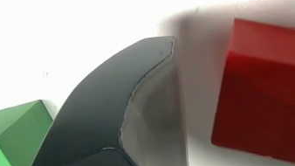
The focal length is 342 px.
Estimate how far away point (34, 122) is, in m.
0.18
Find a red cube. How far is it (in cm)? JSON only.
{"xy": [279, 93], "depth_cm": 11.5}
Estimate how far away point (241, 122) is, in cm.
12.3
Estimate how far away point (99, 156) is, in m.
0.07
